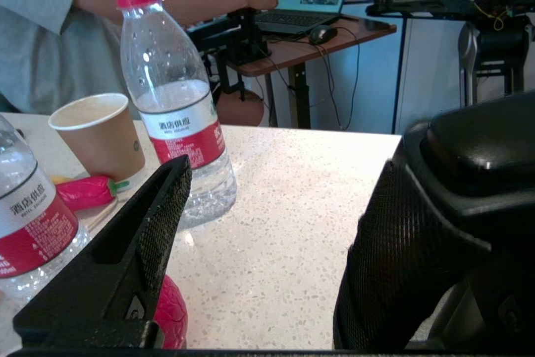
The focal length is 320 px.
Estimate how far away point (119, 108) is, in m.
0.354
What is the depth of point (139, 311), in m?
0.080
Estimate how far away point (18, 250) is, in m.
0.202
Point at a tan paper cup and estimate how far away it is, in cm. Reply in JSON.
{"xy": [97, 133], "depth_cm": 32.1}
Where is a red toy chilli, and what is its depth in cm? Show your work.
Pixel: (83, 191)
Opposite edges: (84, 178), (91, 207)
Size in pixels = sqrt((91 - 84)**2 + (207 - 178)**2) = 30 px
True size ~ 3.2 cm
Distance from the camera = focal length * true size / size in pixels = 320 * 3.2 / 30 = 34.1 cm
